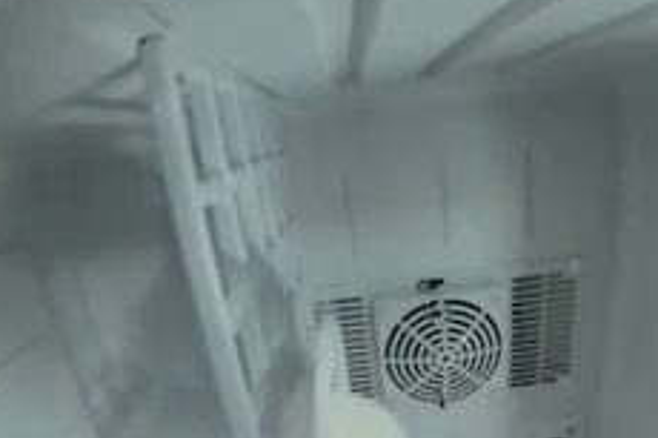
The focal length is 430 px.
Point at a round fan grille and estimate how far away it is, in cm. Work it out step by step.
Pixel: (447, 347)
Opposite edges: (403, 391), (484, 310)
Size in the image = √((484 - 403)² + (391 - 310)²) = 115 px
Physical size ≈ 8.0 cm
Depth = focal length · physical size / size in the image = 430 · 8.0 / 115 = 29.9 cm
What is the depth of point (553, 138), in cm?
24.0
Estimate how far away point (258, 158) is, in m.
0.168
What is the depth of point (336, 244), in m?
0.270
